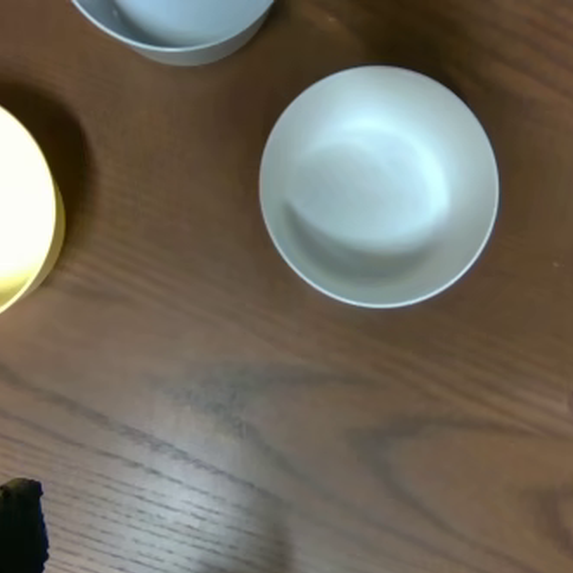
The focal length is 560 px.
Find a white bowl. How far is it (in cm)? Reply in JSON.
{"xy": [379, 167], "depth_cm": 32.1}
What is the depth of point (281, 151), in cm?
29.8
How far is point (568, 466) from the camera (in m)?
0.329
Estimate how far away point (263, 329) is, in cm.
32.0
